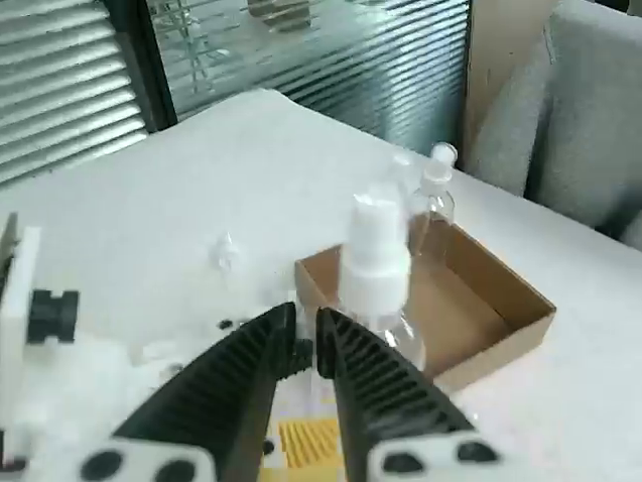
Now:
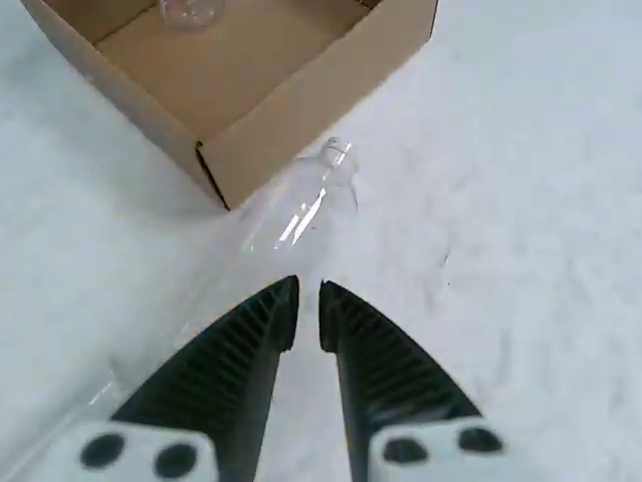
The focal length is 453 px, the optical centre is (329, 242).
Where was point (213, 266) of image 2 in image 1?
hidden
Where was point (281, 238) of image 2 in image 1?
hidden
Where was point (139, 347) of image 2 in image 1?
out of view
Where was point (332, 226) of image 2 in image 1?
hidden
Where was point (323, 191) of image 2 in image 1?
hidden
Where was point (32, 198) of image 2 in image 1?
hidden
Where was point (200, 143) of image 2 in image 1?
hidden
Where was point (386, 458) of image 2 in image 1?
on the gripper
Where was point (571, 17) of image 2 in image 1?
out of view
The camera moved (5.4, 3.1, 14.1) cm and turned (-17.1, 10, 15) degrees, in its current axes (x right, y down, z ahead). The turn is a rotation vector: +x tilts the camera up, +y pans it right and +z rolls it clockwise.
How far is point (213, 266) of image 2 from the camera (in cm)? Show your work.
Same point in image 1: hidden, so can't triangulate
Depth ≈ 21.0 cm
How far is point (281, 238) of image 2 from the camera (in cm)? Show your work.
Same point in image 1: hidden, so can't triangulate
Depth ≈ 21.5 cm
